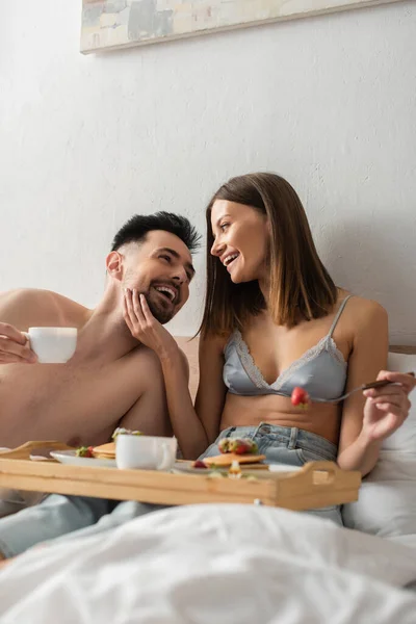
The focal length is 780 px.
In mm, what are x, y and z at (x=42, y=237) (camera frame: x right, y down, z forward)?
(-573, -257, 2693)

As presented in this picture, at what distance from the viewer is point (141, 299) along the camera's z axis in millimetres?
2061

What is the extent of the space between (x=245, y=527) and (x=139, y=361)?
1.18 metres

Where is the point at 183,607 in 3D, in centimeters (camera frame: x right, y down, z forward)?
(-2, 29, 76)

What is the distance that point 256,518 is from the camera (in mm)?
951

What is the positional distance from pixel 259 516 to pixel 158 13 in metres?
1.96

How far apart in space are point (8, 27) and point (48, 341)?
1.66m

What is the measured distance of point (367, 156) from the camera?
2.17 m

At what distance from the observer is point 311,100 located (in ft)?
7.41

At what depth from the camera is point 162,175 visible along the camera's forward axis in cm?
250

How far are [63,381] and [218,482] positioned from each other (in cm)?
90

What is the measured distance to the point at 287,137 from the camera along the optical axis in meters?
2.29

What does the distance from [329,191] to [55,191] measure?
987mm

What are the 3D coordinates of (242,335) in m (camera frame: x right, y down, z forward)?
(0.09, 0.06, 2.02)

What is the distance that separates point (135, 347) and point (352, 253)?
655 millimetres

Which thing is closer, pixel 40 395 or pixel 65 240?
pixel 40 395

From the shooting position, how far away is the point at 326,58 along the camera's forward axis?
2.25 meters

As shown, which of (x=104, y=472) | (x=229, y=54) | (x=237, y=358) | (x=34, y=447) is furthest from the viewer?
(x=229, y=54)

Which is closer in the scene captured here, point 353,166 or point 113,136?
point 353,166

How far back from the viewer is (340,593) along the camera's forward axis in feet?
2.56

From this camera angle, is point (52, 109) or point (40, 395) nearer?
point (40, 395)

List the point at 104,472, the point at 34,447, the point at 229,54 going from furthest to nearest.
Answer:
the point at 229,54, the point at 34,447, the point at 104,472

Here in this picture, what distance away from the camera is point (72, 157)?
2.67 metres
